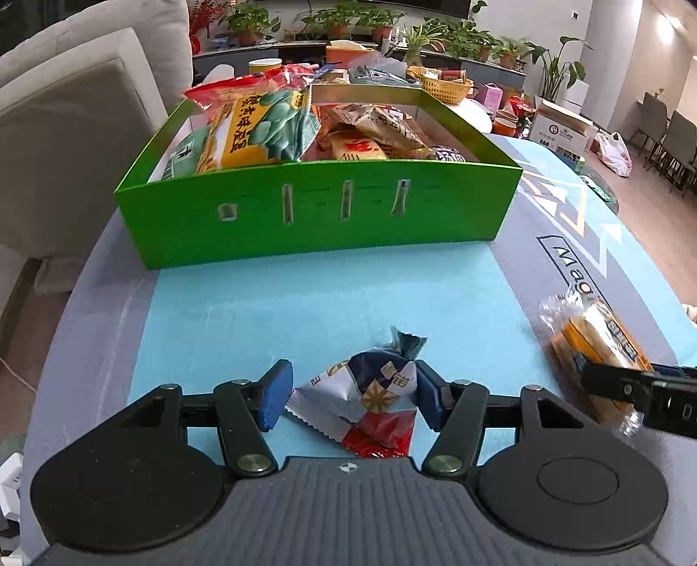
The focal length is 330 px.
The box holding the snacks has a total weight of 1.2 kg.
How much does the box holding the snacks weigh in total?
The box holding the snacks weighs 1.2 kg in total.
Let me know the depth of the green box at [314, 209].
19.5cm.
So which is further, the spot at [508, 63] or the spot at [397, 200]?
The spot at [508, 63].
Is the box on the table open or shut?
Open
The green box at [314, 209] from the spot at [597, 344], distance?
18.9cm.
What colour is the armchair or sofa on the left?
Grey
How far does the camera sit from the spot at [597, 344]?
14.6cm.
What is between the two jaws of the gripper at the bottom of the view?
A small wrapped packet in white, blue and red is between the jaws.
